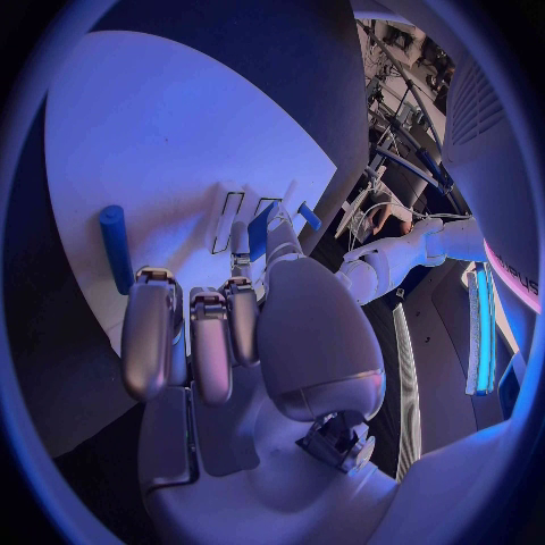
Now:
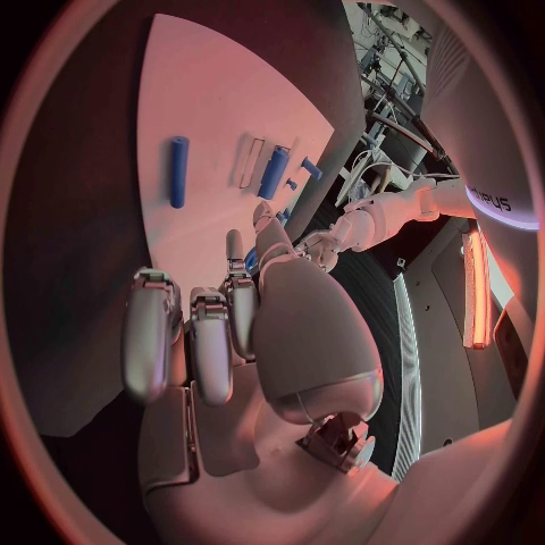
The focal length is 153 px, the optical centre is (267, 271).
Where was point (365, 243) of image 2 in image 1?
[366, 299]
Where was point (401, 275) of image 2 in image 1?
[400, 305]
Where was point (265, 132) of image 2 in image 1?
[246, 179]
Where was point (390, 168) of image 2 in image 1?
[390, 200]
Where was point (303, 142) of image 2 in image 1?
[300, 185]
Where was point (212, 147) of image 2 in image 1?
[167, 209]
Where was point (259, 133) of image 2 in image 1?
[237, 182]
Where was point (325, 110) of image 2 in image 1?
[328, 146]
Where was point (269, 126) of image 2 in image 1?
[253, 171]
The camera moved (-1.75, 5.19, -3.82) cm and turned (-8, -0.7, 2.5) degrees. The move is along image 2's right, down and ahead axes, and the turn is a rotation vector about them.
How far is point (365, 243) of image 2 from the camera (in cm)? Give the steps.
Match in image 1: (366, 299)
Lens distortion: too large to triangulate
Depth ≈ 34.4 cm
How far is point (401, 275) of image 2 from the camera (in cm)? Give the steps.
Match in image 1: (400, 305)
Lens distortion: too large to triangulate
Depth ≈ 243.0 cm
